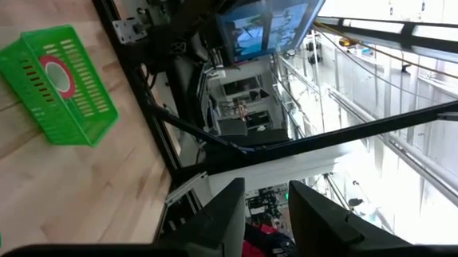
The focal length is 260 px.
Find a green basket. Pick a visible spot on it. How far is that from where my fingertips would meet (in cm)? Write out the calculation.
Where the fingertips would meet: at (268, 190), depth ≈ 11.0 cm
Green basket: at (58, 114), depth ≈ 36.2 cm
Ahead = object depth − fingertip depth = 36.2 − 11.0 = 25.2 cm
Right of the fingertips ≈ -27.3 cm
Down from the fingertips ≈ -6.2 cm
Total distance = √(ahead² + right² + down²) = √(25.2² + (-27.3)² + (-6.2)²) = 37.7 cm
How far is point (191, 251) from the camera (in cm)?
3.7
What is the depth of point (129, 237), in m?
0.557
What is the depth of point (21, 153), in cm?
34.6
